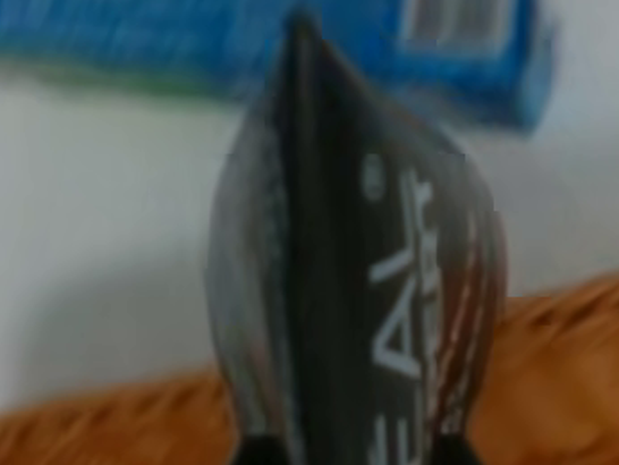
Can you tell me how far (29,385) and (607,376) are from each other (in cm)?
22.4

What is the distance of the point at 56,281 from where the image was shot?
0.431m

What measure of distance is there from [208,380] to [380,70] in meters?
0.124

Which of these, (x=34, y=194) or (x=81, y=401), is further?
(x=34, y=194)

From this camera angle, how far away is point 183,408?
32.0cm

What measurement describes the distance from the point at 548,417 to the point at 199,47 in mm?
177

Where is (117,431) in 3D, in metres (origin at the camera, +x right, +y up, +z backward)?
(-0.058, -0.060, -0.327)

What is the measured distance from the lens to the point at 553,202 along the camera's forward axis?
1.256 feet

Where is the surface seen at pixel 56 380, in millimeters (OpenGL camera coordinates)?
(-99, -58, -422)

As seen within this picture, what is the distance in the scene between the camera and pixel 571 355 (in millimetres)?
309

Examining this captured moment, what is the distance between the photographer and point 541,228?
382 millimetres

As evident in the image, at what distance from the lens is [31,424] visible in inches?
12.88

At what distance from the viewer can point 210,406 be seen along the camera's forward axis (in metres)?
0.319

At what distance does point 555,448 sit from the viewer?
13.76 inches

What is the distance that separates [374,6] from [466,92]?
0.044 meters

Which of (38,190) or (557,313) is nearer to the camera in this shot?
(557,313)

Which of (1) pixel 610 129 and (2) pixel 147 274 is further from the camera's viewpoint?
(2) pixel 147 274

